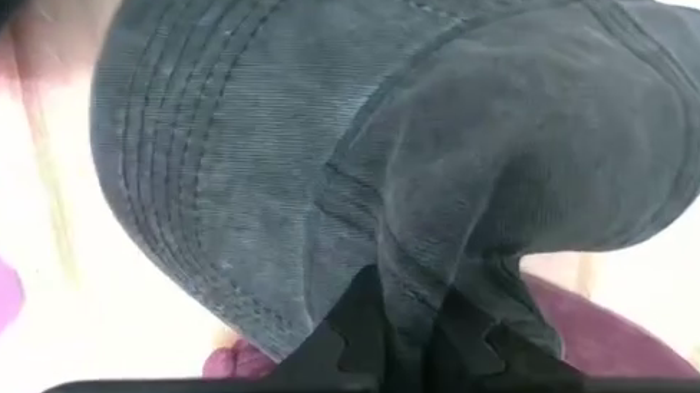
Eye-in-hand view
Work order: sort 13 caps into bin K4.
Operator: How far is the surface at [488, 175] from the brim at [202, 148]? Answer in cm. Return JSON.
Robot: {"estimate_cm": 8.4}
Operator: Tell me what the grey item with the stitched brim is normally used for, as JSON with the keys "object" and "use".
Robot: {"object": "grey cap", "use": "worn on the head to shade the face and eyes from the sun"}
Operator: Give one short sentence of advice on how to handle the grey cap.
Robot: Hold the soft fabric gently and avoid creasing the stiff brim.
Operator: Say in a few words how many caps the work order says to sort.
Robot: 13 caps
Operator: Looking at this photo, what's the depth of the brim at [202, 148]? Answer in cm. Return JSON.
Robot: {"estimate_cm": 14.0}
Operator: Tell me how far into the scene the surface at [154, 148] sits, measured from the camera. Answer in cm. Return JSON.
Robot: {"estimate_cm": 14.3}
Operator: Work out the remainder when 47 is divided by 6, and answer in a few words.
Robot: The remainder is 5
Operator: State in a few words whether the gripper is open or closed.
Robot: Closed on the fabric
